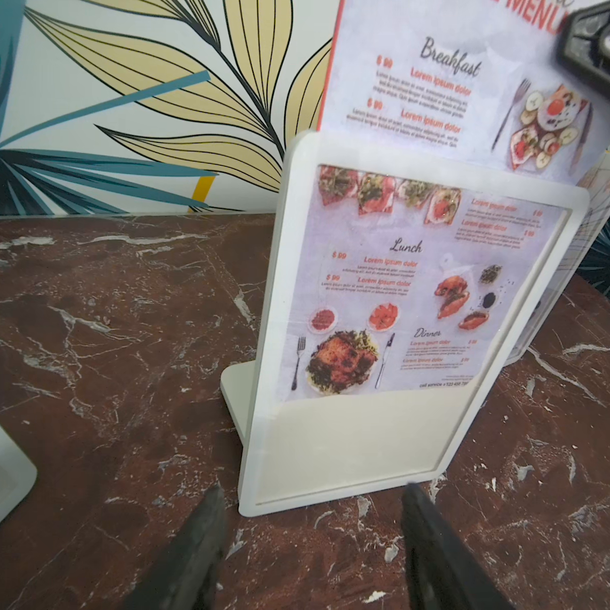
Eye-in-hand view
How much up-down offset separates the racked SPECIAL MENU sheet at [420, 257] from the TCP's approach line in the tool frame (mm)? Number only. Positive means down.
-32
Left/right offset of the racked SPECIAL MENU sheet at [420, 257] with respect to the end effector (mm)? Number only. Positive means right.
+52
What forward advance puts the fingertips level with the racked SPECIAL MENU sheet at [420, 257] (mm)? Number only.
94
